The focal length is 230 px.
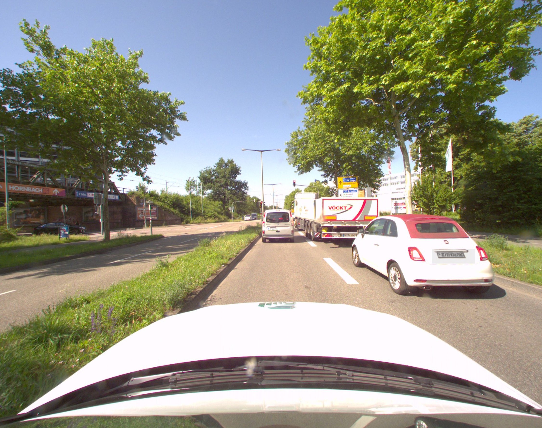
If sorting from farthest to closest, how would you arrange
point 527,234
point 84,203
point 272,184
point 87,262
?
point 272,184
point 84,203
point 527,234
point 87,262

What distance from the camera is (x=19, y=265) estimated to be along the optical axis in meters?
8.77

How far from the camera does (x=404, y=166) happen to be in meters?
11.9

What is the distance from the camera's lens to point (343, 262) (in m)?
7.15

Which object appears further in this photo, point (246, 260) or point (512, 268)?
point (246, 260)

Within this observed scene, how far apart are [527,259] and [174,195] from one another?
179ft

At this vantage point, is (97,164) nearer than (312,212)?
No

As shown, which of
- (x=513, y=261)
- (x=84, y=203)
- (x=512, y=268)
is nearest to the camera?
(x=512, y=268)

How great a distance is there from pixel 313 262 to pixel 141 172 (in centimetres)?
1939

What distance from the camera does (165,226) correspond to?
41051 millimetres

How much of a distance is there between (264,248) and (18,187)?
111ft

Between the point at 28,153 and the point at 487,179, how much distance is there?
26.9 meters

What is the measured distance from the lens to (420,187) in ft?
70.7

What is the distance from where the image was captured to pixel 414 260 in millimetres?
4083

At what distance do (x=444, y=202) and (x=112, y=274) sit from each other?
992 inches

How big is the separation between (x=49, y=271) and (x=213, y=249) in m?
5.42

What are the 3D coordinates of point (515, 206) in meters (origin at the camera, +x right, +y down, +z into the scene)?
(13.84, -0.40, 13.13)

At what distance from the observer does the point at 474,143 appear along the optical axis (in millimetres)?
11316

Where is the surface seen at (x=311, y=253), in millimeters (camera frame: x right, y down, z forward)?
(1522, 1475, 8924)

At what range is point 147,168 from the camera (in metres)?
20.6

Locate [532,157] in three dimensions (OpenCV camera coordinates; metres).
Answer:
(14.10, -2.99, 12.45)

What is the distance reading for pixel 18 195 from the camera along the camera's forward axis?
27774 mm

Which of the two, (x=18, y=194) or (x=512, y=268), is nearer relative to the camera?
(x=512, y=268)
